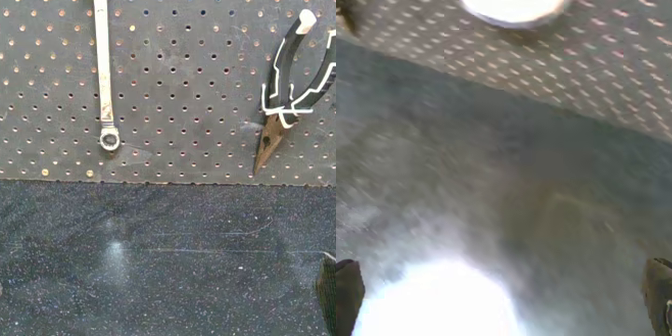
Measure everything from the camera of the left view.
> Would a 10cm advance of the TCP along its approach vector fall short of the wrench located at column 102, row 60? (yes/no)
Yes
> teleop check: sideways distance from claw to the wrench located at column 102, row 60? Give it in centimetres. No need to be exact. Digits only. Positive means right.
-6
